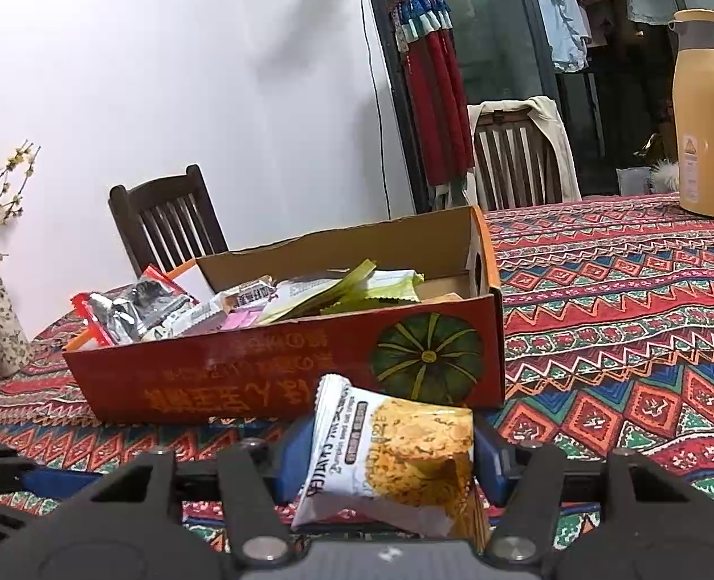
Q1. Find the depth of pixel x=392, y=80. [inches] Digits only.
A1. 63.0

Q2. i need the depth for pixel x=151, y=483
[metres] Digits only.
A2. 0.072

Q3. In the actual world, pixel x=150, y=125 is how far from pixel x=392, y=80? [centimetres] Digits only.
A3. 97.7

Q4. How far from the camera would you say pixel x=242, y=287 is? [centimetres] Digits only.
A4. 37.3

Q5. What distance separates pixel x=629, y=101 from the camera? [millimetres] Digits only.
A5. 2796

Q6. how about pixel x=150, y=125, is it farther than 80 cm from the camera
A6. Yep

